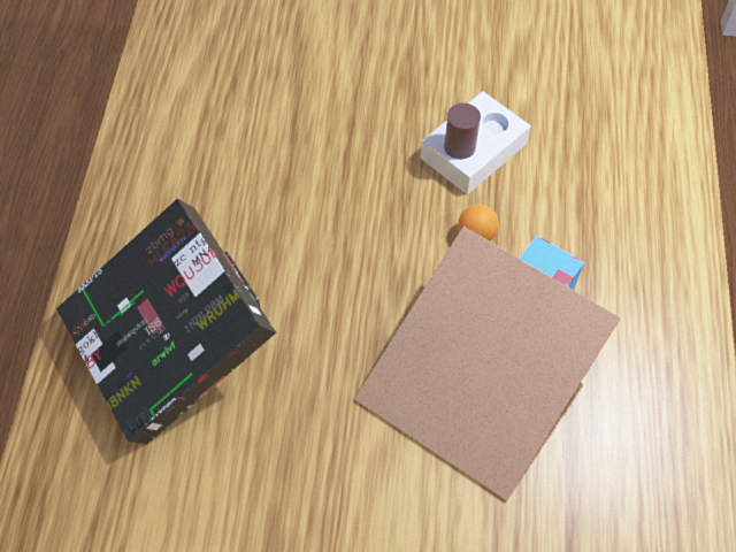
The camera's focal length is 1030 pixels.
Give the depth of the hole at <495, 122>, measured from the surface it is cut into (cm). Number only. 1.4
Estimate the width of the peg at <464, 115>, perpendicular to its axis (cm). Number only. 3.5
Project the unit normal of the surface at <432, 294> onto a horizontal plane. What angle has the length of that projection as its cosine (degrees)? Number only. 66
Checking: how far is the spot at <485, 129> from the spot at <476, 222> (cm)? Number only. 14.3
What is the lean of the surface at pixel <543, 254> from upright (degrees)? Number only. 90
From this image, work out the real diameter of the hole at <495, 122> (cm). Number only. 3.0
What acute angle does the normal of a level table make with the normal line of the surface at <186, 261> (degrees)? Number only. 28
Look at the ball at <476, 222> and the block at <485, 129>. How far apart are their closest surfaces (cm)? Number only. 3.3
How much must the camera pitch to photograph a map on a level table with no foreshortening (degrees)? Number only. 31
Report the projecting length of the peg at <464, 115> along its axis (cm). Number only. 5.2
